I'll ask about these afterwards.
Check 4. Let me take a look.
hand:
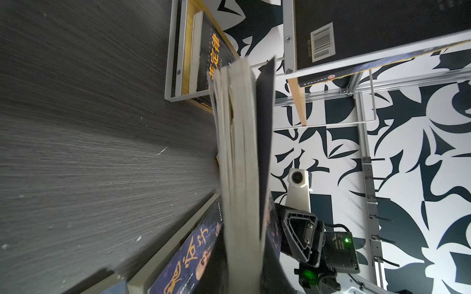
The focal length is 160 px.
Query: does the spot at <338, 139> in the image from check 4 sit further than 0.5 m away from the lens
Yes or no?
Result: Yes.
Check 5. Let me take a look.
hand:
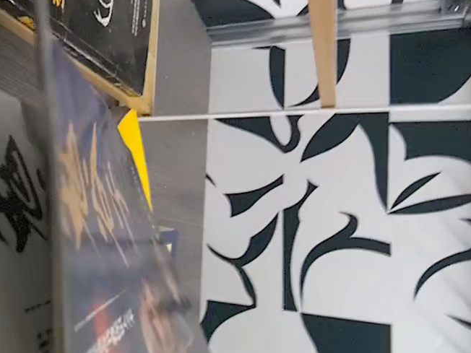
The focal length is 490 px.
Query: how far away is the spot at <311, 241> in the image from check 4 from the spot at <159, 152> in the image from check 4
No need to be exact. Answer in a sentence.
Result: The distance of the spot at <159, 152> in the image from check 4 from the spot at <311, 241> in the image from check 4 is about 0.27 m.
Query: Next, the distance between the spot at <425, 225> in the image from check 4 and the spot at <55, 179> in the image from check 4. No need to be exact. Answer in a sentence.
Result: The spot at <425, 225> in the image from check 4 and the spot at <55, 179> in the image from check 4 sit about 1.06 m from each other.
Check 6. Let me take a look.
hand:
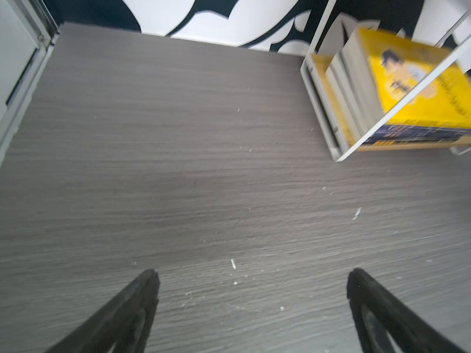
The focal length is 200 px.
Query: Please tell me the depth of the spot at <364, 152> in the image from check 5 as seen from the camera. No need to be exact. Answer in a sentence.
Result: The camera's distance to the spot at <364, 152> in the image from check 5 comes out to 0.91 m.
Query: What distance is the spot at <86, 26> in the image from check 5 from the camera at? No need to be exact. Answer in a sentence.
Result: The estimated depth of the spot at <86, 26> in the image from check 5 from the camera is 0.32 m.
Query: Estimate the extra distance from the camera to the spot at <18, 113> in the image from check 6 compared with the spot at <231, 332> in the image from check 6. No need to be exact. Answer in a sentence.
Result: The extra depth of the spot at <18, 113> in the image from check 6 over the spot at <231, 332> in the image from check 6 is 0.07 m.
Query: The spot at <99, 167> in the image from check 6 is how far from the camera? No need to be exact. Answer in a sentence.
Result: The depth at the spot at <99, 167> in the image from check 6 is 0.25 m.
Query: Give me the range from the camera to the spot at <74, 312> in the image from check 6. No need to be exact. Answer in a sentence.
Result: From the lens, the spot at <74, 312> in the image from check 6 is about 0.19 m away.
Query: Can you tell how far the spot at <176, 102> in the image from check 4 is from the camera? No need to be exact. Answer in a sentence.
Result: The picture puts the spot at <176, 102> in the image from check 4 at a depth of 0.30 m.
